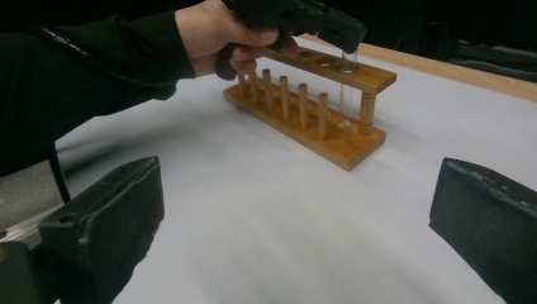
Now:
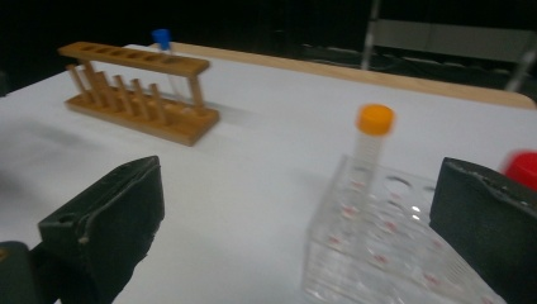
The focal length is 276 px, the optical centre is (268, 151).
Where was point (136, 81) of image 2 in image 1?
[304, 86]
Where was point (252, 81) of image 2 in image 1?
[425, 96]
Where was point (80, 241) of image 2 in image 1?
on the gripper
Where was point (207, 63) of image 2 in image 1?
[394, 78]
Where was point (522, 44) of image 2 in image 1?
out of view
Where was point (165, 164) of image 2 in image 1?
[318, 186]
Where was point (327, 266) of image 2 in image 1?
out of view
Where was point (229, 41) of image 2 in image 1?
[371, 31]
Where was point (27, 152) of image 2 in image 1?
[188, 138]
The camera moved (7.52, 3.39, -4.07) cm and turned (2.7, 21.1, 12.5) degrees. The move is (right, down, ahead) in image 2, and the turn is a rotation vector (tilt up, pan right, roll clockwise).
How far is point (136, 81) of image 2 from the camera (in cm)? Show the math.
Match in image 1: (304, 86)
Lens distortion: small
Corrected for the turn = (304, 86) rotated by (-2.7, -21.1, -12.5) degrees = (188, 103)
Shift in x = 188 - 136 = 52 px
Pixels from centre = 188 - 268 = -80 px
Depth = (focal length × move right - pixels from centre × move ahead) / shift = (276 × 7.52 - (-80) × (-4.07)) / 52 = (2075.52 - 325.6) / 52 = 1749.92 / 52 = 33.7 cm
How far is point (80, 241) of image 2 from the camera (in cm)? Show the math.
Match in image 1: it moves with the camera, so can't triangulate
Depth ≈ 5.5 cm
